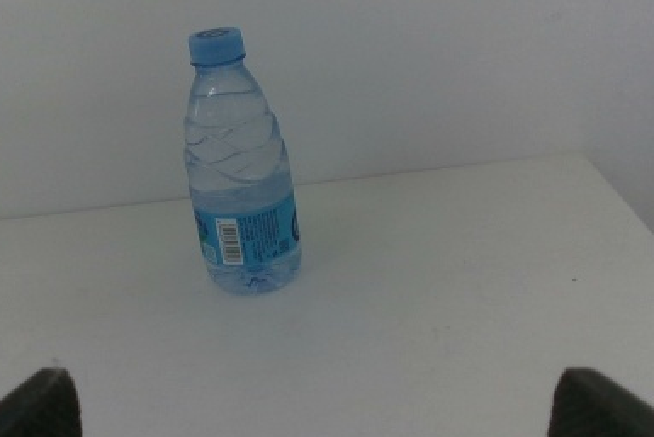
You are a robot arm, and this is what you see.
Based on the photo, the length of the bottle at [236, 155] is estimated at sixteen centimetres.
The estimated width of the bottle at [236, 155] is six centimetres.
